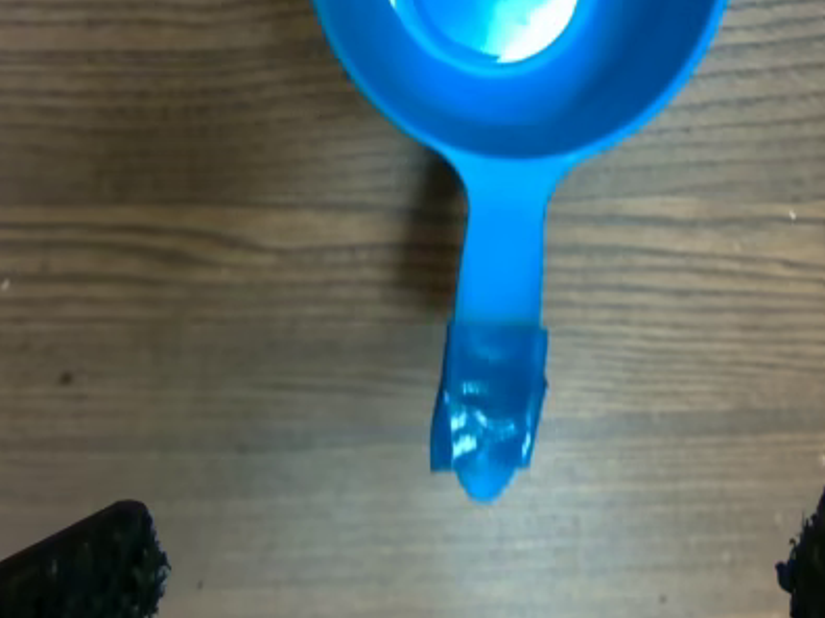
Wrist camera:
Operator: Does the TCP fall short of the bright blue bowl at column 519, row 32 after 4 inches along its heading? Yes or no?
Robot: yes
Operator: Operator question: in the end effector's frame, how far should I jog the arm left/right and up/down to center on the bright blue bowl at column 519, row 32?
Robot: right 0.3 inches; up 2.3 inches
